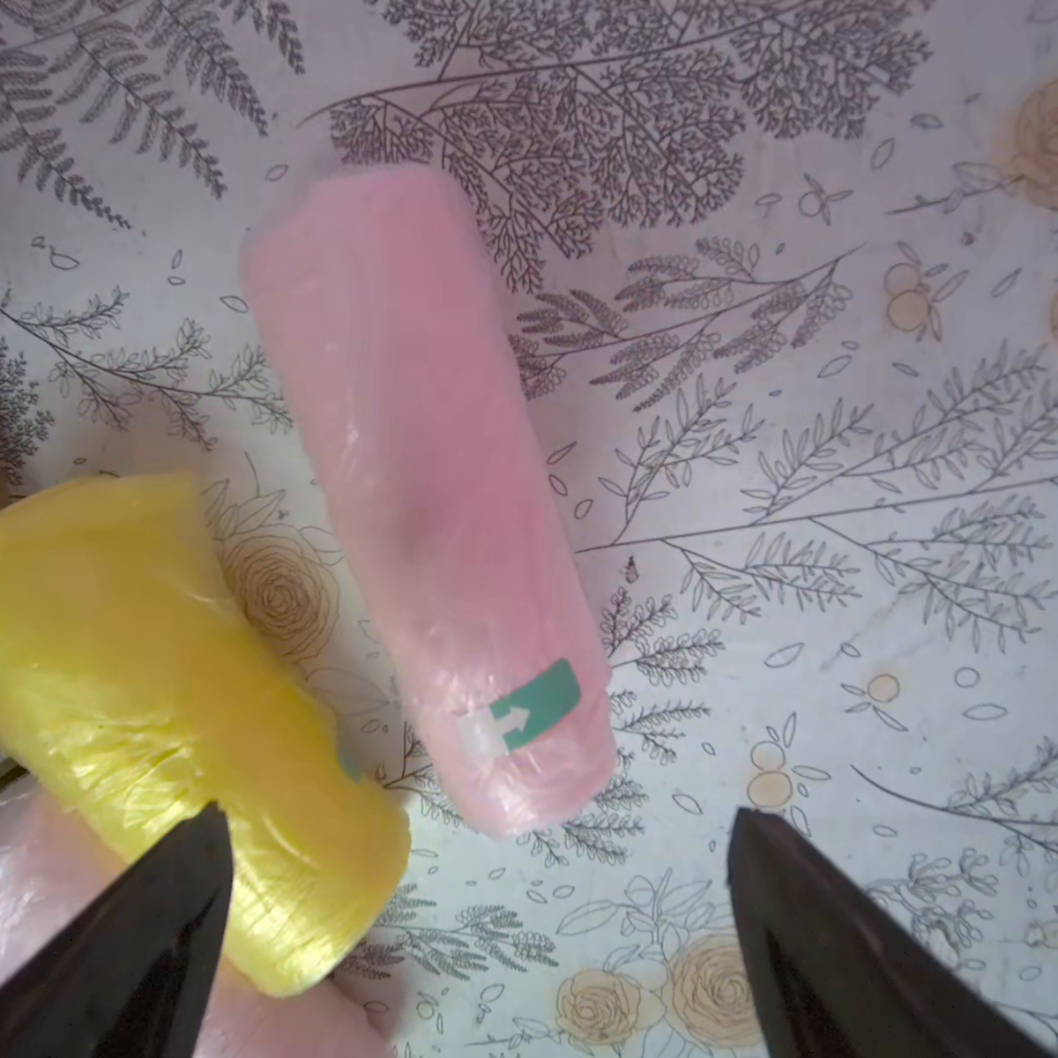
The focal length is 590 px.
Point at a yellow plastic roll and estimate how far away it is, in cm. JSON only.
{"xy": [76, 619], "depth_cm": 14.3}
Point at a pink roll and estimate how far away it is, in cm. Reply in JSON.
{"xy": [370, 277], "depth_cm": 13.4}
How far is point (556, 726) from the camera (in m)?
0.138
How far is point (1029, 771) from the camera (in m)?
0.174
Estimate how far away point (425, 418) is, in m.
0.137
